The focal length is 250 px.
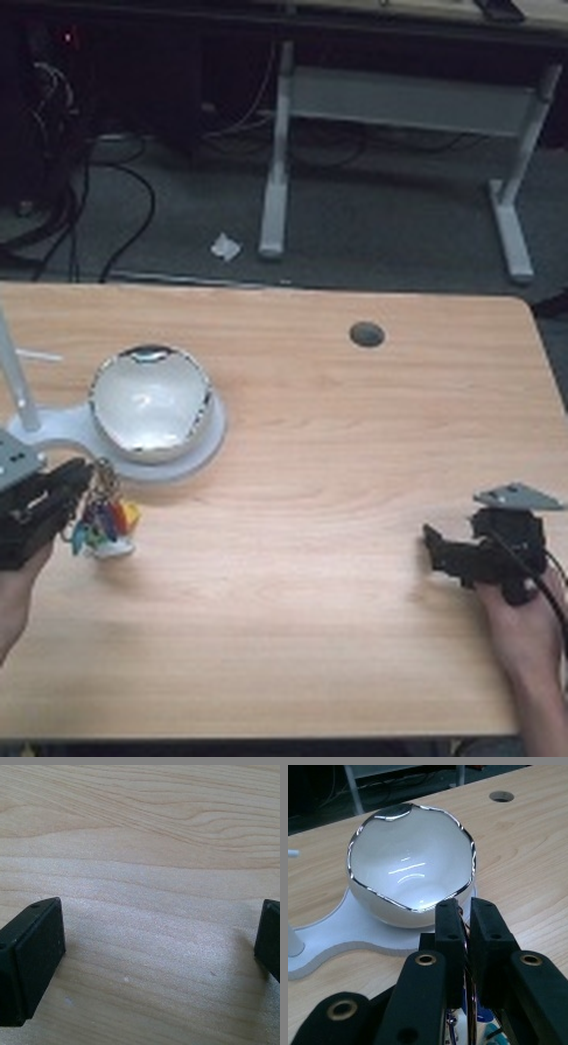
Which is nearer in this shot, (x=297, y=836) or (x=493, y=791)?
(x=297, y=836)

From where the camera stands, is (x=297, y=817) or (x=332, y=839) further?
(x=297, y=817)

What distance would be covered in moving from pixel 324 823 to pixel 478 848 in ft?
5.199

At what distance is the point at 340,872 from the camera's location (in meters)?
0.380

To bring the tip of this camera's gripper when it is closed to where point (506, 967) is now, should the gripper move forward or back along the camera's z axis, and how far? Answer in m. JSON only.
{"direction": "back", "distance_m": 0.038}

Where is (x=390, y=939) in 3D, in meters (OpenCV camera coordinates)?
(-0.041, 0.038, 0.280)

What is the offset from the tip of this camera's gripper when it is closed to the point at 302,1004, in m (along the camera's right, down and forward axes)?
(-0.138, 0.091, 0.141)

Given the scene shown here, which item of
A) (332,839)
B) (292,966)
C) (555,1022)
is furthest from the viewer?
(332,839)

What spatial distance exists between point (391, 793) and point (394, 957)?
75.20 inches

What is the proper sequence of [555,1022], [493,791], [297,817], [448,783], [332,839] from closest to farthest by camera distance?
1. [555,1022]
2. [332,839]
3. [493,791]
4. [297,817]
5. [448,783]

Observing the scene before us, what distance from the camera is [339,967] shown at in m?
0.277

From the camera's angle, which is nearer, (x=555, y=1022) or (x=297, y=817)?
(x=555, y=1022)

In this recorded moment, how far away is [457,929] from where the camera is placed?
8.6cm

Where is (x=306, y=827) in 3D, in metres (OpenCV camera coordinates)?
(-0.801, -0.511, 1.696)

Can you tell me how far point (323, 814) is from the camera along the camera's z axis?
1.785 metres

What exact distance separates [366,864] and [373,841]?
29mm

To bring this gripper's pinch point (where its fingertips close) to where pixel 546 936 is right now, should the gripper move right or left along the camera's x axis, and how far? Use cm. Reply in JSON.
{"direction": "right", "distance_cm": 12.2}

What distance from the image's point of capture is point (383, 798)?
1.903 meters

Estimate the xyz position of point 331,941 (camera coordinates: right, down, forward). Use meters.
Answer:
(-0.105, 0.040, 0.283)

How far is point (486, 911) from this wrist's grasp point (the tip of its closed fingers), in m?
0.020

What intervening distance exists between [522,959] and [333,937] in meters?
0.255

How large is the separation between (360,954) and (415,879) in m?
0.109

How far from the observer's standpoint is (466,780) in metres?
2.047

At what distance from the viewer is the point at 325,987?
0.264 m

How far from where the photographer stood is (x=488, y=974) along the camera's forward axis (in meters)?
0.079

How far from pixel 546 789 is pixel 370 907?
473 millimetres

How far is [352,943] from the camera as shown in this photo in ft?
0.933
